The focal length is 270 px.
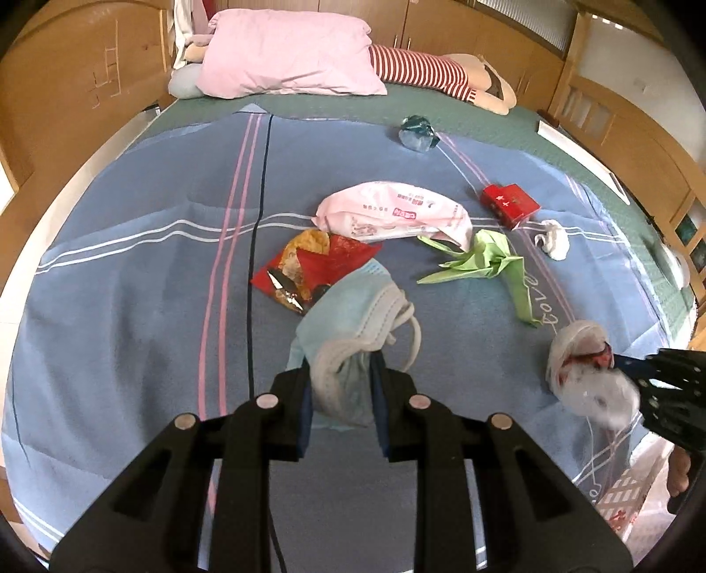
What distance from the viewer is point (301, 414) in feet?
0.248

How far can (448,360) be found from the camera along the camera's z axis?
7.46 inches

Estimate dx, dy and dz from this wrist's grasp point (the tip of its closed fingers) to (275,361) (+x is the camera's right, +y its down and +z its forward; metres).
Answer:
(-0.046, 0.018, 0.047)

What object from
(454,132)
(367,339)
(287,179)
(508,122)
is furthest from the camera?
(508,122)

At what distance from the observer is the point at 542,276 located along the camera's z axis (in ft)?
0.837

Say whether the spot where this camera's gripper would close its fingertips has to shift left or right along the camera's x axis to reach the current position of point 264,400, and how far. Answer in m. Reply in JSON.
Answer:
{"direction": "left", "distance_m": 0.023}

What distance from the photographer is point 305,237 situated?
0.209 meters

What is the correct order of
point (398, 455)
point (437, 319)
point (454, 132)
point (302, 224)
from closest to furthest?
point (398, 455), point (437, 319), point (302, 224), point (454, 132)

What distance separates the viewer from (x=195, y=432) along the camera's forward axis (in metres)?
0.059

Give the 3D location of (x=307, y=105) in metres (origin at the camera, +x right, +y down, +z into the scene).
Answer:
(-0.074, -0.382, 0.487)

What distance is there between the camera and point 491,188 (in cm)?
29.0

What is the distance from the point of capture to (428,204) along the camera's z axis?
0.725ft

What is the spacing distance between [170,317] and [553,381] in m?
0.315

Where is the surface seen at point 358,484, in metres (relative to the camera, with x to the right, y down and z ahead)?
(0.010, 0.123, 0.133)

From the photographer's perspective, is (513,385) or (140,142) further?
(140,142)

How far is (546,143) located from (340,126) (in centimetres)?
78.1

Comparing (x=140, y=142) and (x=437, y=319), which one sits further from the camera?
(x=140, y=142)

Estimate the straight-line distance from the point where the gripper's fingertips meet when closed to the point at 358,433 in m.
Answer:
0.065

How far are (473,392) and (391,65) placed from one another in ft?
3.069

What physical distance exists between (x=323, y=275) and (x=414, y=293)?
0.083 metres

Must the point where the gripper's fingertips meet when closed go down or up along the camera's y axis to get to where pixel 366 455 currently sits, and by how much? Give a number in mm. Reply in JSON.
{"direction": "down", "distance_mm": 72}

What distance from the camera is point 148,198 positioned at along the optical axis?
0.258m

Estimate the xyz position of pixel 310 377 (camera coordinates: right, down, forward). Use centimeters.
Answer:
(-1.2, 3.5, 9.8)

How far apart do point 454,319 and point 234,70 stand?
2.268 feet

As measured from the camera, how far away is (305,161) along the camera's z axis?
32.9cm

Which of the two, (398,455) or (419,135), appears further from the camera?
(419,135)

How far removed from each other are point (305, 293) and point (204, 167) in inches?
9.68
